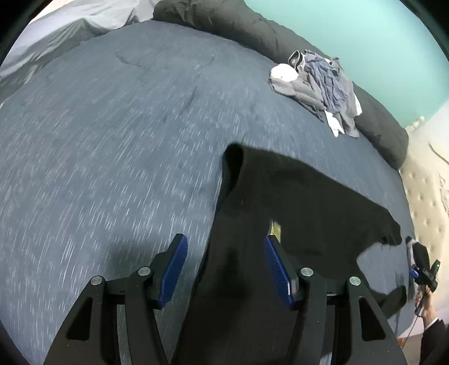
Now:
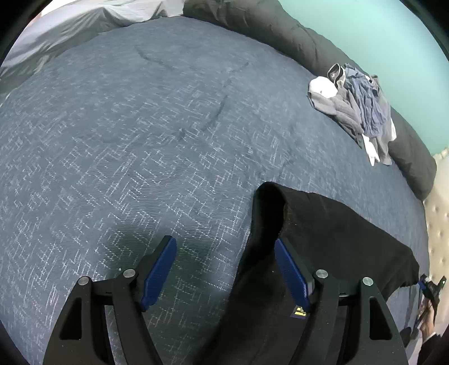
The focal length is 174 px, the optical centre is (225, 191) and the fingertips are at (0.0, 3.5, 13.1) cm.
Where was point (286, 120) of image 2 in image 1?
[247, 102]
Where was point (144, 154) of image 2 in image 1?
[139, 132]
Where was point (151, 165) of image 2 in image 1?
[145, 139]
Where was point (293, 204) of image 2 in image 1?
[251, 158]
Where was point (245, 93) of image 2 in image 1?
[212, 84]
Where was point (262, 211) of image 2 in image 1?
[229, 164]
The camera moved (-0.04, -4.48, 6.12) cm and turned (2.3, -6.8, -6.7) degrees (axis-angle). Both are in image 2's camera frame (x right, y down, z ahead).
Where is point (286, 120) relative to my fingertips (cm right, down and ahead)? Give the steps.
Match in image 1: (247, 102)
Lens distortion: too large to triangulate
Depth by eye: about 28.5 cm
Right of the camera: about 11.2 cm
Down from the camera: about -12.9 cm
From the fingertips = (right, down, depth) - fingertips = (11.2, -12.9, 28.5) - (0.0, 3.5, 13.1) = (11.2, -16.4, 15.4) cm
Between the fingers? no
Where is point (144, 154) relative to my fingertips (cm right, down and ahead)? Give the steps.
Match in image 1: (139, 132)
Lens distortion: too large to triangulate
Depth by eye: about 15.7 cm
Right of the camera: about -8.1 cm
Down from the camera: about -3.7 cm
From the fingertips = (right, down, depth) - fingertips = (-8.1, -3.7, 15.7) - (0.0, 3.5, 13.1) = (-8.1, -7.2, 2.6) cm
Between the fingers? no
